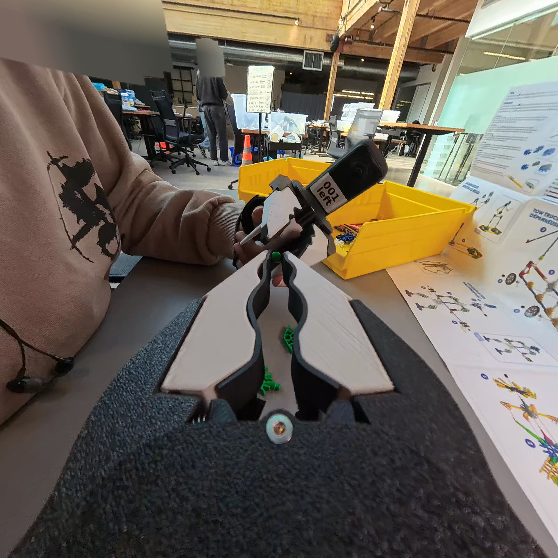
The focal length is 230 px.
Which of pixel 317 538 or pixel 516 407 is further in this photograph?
pixel 516 407

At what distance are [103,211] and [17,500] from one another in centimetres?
26.1

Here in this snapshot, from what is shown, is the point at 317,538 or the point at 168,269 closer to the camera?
the point at 317,538

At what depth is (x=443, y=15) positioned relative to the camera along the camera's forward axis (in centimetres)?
480.7

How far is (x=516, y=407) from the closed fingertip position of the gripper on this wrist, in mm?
272

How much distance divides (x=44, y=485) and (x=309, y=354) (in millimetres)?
213

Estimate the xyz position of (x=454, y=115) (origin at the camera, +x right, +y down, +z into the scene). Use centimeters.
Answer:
(346.8, -322.2, 462.2)

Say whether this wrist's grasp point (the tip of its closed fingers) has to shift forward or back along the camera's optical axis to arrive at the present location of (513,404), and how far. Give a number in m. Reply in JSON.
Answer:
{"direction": "forward", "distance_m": 0.072}

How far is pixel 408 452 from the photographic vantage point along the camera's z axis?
4.8 centimetres

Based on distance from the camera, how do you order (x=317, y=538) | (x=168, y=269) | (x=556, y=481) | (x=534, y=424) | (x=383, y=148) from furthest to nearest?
1. (x=383, y=148)
2. (x=168, y=269)
3. (x=534, y=424)
4. (x=556, y=481)
5. (x=317, y=538)

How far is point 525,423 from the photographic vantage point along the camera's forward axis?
21.1 centimetres

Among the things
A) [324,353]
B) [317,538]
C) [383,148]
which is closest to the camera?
[317,538]

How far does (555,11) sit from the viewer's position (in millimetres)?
3154

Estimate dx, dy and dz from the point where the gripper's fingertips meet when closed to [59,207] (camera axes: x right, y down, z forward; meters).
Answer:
(-0.208, -0.053, 0.069)

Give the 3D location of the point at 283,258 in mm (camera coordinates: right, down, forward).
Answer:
(3, -12, 131)

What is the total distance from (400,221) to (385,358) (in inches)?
13.05

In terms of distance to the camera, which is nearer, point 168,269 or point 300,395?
point 300,395

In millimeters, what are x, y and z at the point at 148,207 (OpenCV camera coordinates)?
(-197, -107, 352)

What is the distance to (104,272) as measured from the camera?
10.66 inches

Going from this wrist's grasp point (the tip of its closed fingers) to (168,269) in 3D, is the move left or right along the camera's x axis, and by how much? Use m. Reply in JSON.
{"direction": "left", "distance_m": 0.176}

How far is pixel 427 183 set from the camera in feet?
15.437

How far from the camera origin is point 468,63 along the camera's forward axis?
4.352 m

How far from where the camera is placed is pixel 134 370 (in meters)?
0.068

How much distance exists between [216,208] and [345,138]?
4397 mm

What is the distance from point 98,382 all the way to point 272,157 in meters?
2.949

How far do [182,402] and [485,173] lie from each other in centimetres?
59.0

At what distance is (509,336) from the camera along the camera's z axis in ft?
0.989
